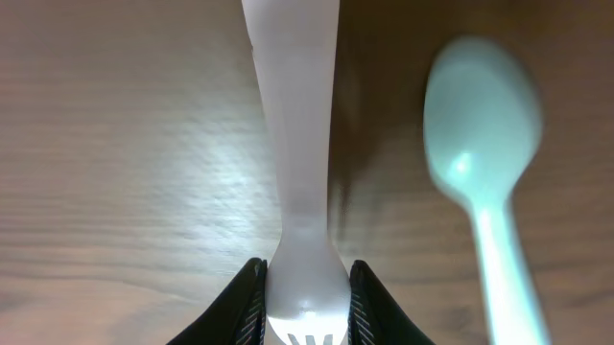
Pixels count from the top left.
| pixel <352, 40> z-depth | 10.0 centimeters |
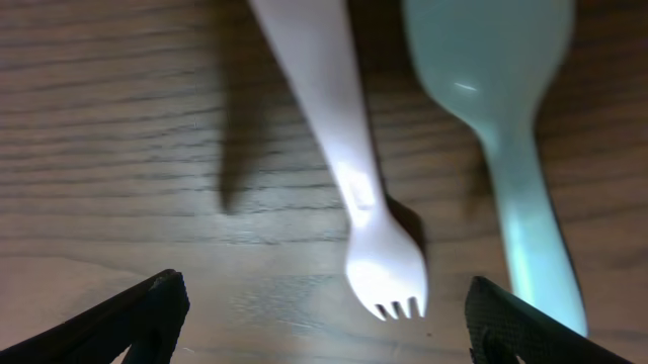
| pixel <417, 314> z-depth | 13.5 centimeters |
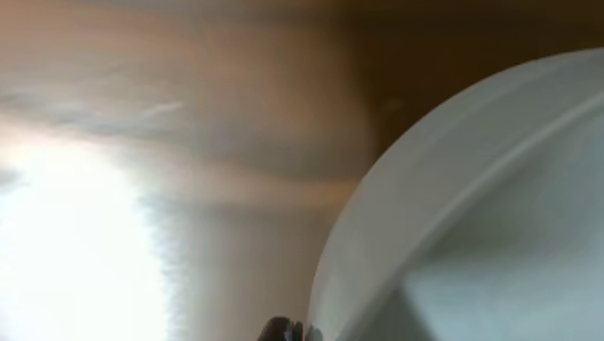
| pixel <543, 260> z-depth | 11.6 centimeters |
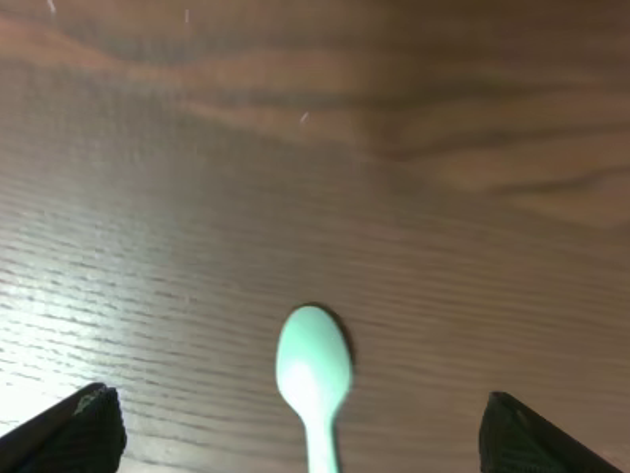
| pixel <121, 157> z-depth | 21.5 centimeters |
